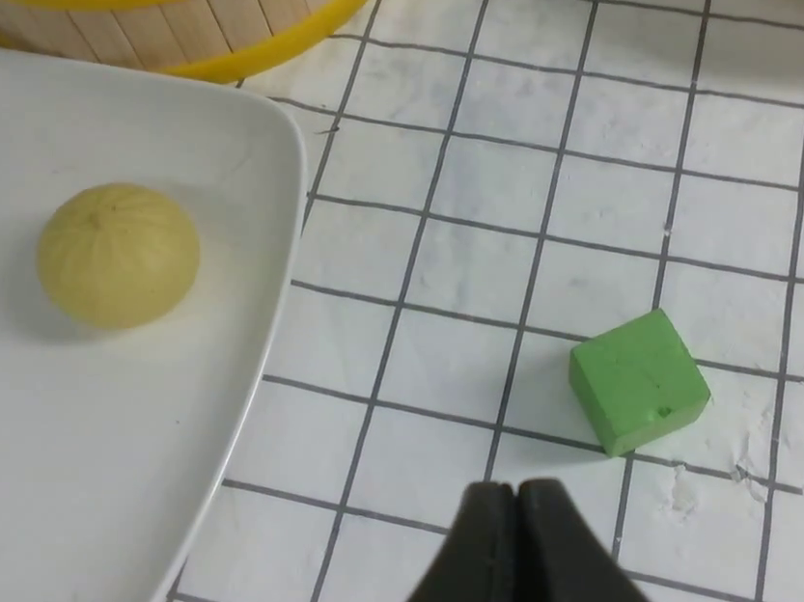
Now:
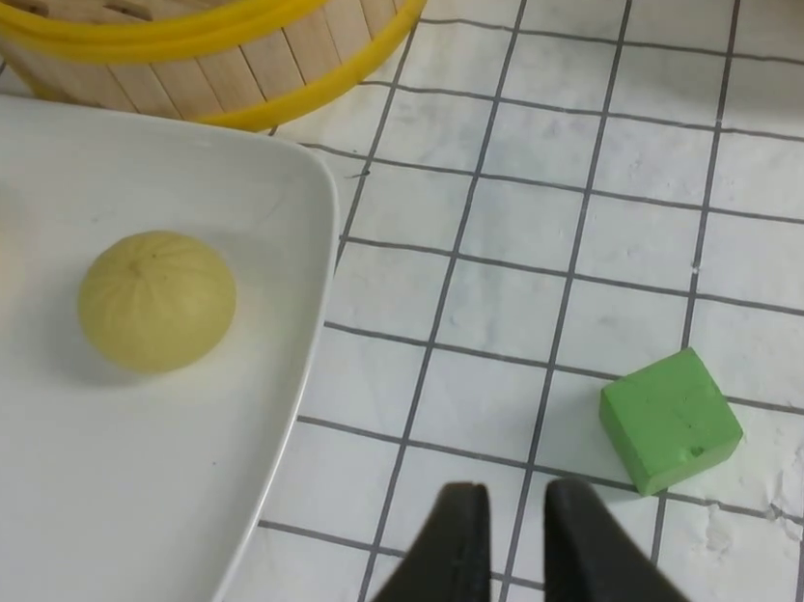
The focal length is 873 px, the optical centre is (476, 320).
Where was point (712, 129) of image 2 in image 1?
[687, 91]
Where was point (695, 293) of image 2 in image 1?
[666, 256]
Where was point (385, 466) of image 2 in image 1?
[352, 426]
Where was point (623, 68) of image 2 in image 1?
[599, 26]
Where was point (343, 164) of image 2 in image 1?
[311, 119]
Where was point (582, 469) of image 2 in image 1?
[550, 430]
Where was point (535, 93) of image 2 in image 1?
[509, 50]
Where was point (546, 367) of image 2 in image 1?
[516, 328]
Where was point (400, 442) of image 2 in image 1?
[367, 402]
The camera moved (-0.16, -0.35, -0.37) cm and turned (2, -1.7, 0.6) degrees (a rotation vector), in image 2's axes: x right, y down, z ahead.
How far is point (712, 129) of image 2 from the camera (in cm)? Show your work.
In image 1: (687, 91)
Lens distortion: small
With the camera's turn undone = (687, 91) rotated by (-2, 1.7, -0.6) degrees = (710, 119)
Disparity in y = 119 − 129 = -10 px
Pixels from centre = 119 − 320 = -201 px
Depth = (focal length × move down − pixels from centre × move ahead) ÷ disparity = (873 × (-0.35) − (-201) × (-0.37)) ÷ (-10) = (-305.55 − 74.37) ÷ (-10) = -379.92 ÷ (-10) = 38.0 cm
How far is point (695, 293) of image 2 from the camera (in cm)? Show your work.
In image 1: (666, 256)
Lens distortion: small
With the camera's turn undone = (666, 256) rotated by (-2, 1.7, -0.6) degrees = (692, 284)
Disparity in y = 284 − 293 = -9 px, too small to triangulate
Estimated depth ≈ 34.3 cm
